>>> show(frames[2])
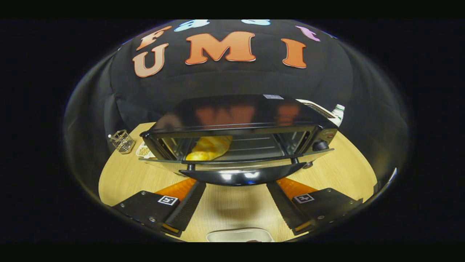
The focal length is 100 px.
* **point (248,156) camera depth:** 0.272 meters
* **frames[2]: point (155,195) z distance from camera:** 0.066 meters
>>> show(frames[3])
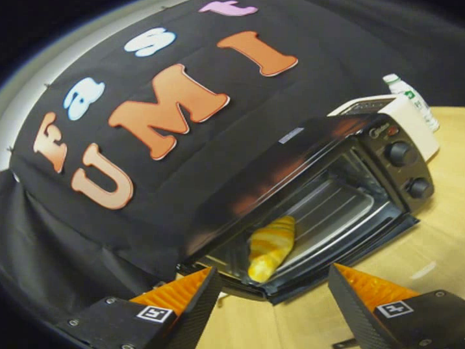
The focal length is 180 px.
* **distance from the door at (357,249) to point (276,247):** 0.134 meters
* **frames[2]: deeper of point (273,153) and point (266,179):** Point (273,153)
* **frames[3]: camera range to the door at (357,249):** 0.175 meters
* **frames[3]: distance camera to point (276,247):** 0.250 meters
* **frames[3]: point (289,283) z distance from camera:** 0.218 meters
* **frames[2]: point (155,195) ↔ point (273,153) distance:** 0.309 meters
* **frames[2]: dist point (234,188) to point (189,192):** 0.197 meters
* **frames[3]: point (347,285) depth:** 0.076 meters
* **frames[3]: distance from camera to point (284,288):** 0.216 meters
